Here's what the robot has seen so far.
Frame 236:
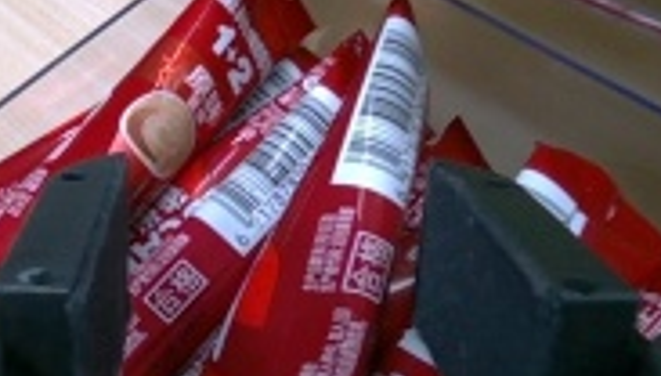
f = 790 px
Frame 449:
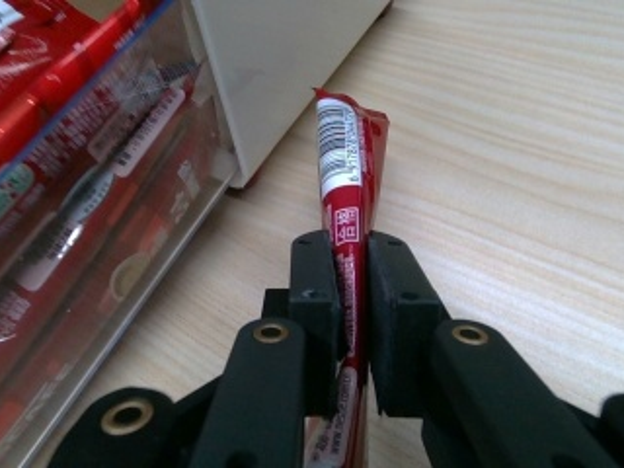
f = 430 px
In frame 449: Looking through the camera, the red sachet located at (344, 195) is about 0.101 meters away.
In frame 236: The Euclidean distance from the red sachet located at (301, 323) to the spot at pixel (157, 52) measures 0.059 meters.
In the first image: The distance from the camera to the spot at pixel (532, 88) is 0.140 meters.
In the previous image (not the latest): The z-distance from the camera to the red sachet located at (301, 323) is 0.104 meters.
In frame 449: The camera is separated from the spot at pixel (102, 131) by 0.084 meters.
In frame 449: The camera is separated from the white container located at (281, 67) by 0.127 meters.
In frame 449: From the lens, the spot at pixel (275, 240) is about 0.147 meters away.
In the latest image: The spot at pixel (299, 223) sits 0.150 meters from the camera.
